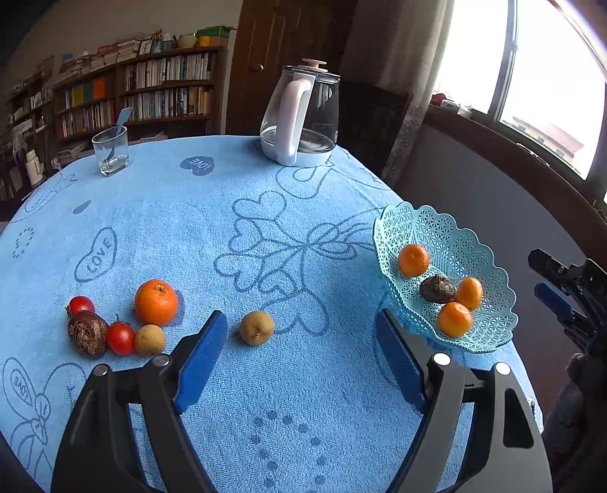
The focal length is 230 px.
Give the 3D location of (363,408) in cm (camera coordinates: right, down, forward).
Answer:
(5.0, 12.5, 14.9)

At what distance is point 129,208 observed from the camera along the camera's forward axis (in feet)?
0.822

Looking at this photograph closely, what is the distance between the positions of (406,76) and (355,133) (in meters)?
0.441

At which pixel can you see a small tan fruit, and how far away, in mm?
[150,339], 137 mm

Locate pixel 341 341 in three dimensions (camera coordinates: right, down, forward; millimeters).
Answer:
(35, 79, 191)

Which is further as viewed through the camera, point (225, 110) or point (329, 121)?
point (225, 110)

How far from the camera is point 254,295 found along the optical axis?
20.7cm

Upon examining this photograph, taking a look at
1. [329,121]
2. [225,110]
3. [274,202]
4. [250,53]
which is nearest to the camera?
[274,202]

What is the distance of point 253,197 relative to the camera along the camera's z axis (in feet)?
1.012

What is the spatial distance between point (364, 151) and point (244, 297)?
1.142 m

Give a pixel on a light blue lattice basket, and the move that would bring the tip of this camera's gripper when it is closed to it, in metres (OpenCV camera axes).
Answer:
(470, 243), offset (0.247, -0.045, 0.143)

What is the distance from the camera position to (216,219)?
268mm

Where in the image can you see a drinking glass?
(111,151)

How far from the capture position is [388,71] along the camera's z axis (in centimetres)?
84.2

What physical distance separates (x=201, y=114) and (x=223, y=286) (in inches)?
64.90

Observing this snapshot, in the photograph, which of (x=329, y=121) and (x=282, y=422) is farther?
(x=329, y=121)

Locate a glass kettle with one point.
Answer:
(302, 118)

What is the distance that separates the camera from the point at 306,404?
0.481ft

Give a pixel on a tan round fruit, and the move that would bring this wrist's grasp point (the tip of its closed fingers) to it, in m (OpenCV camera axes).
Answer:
(257, 327), offset (-0.032, 0.023, 0.035)

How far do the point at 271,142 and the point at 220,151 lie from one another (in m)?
0.104

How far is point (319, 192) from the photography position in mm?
351

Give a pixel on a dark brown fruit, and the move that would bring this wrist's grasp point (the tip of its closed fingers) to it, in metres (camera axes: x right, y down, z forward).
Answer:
[437,289], offset (0.146, 0.007, 0.085)

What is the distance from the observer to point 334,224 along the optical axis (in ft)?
0.997
